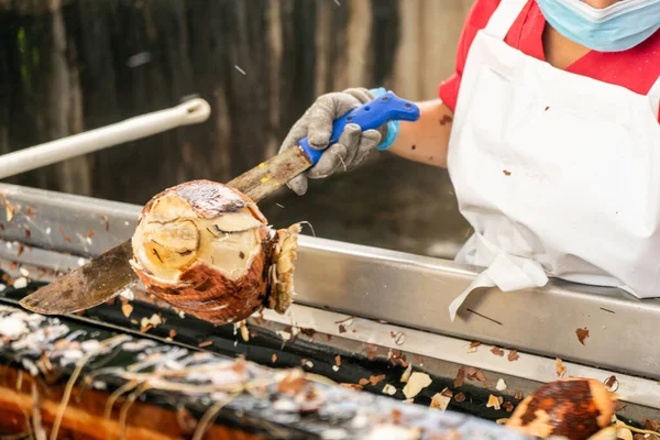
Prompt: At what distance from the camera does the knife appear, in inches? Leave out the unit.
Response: 45.7

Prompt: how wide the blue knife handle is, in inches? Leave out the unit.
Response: 1.1

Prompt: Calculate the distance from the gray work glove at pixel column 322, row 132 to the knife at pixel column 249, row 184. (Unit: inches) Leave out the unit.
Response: 4.0

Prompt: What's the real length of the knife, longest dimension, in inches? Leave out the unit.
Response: 18.3

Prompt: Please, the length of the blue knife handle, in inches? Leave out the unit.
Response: 5.3

